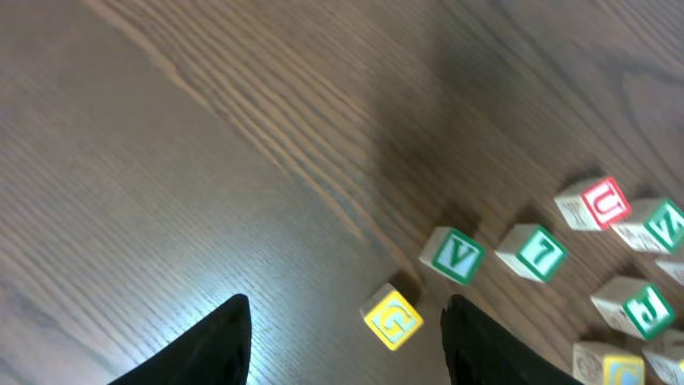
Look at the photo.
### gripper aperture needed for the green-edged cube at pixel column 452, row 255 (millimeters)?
About 38 mm.

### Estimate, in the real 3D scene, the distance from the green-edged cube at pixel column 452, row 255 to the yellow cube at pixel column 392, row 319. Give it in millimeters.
About 60 mm.

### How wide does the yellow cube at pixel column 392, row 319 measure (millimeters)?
About 36 mm.

